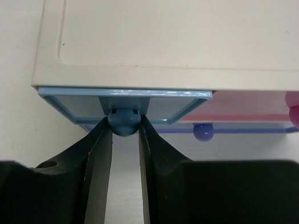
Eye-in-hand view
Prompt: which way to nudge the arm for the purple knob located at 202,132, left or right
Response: right

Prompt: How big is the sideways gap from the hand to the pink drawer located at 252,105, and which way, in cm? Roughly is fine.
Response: right by 7

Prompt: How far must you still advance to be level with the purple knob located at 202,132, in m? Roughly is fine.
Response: 0.04

